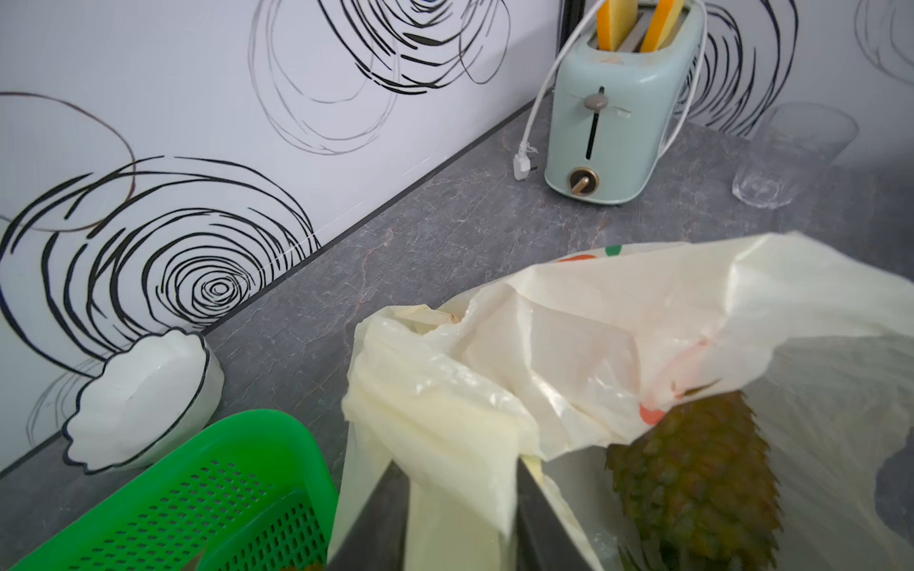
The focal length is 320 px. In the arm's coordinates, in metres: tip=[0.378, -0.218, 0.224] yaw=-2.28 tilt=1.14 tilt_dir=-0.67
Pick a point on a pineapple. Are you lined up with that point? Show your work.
Pineapple: at (693, 478)
Going straight down, the gripper lands at: (481, 528)
Offset right in the image ≈ 0.129 m
Offset up in the image ≈ 0.014 m
Image right, in the arm's axes = (cos(yaw), sin(yaw)) = (cos(-2.28), sin(-2.28)) = (-0.651, -0.759)
Image up, in the arm's axes = (-sin(yaw), cos(yaw)) = (0.759, -0.651)
Move = offset right × image right + offset up × image up = 0.129 × (-0.651, -0.759) + 0.014 × (0.759, -0.651) = (-0.073, -0.107) m
Goal = tip + move = (0.378, -0.218) + (-0.073, -0.107) = (0.305, -0.325) m
Length of the move = √((-0.073)² + (-0.107)²) = 0.130 m
Lined up (within 0.02 m)? 0.130 ≥ 0.02, so no
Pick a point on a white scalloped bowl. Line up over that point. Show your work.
White scalloped bowl: at (150, 401)
Going straight down, the gripper lands at: (481, 528)
Offset right in the image ≈ -0.368 m
Offset up in the image ≈ 0.114 m
Image right, in the arm's axes = (cos(yaw), sin(yaw)) = (cos(-2.28), sin(-2.28)) = (-0.651, -0.759)
Image up, in the arm's axes = (-sin(yaw), cos(yaw)) = (0.759, -0.651)
Move = offset right × image right + offset up × image up = -0.368 × (-0.651, -0.759) + 0.114 × (0.759, -0.651) = (0.326, 0.205) m
Goal = tip + move = (0.378, -0.218) + (0.326, 0.205) = (0.704, -0.013) m
Length of the move = √(0.326² + 0.205²) = 0.385 m
Already lined up (within 0.02 m)? 0.385 ≥ 0.02, so no
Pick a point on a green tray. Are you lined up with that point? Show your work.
Green tray: at (239, 494)
Going straight down, the gripper lands at: (481, 528)
Offset right in the image ≈ -0.203 m
Offset up in the image ≈ 0.023 m
Image right, in the arm's axes = (cos(yaw), sin(yaw)) = (cos(-2.28), sin(-2.28)) = (-0.651, -0.759)
Image up, in the arm's axes = (-sin(yaw), cos(yaw)) = (0.759, -0.651)
Move = offset right × image right + offset up × image up = -0.203 × (-0.651, -0.759) + 0.023 × (0.759, -0.651) = (0.150, 0.139) m
Goal = tip + move = (0.378, -0.218) + (0.150, 0.139) = (0.528, -0.079) m
Length of the move = √(0.150² + 0.139²) = 0.205 m
Lined up (within 0.02 m)? 0.205 ≥ 0.02, so no
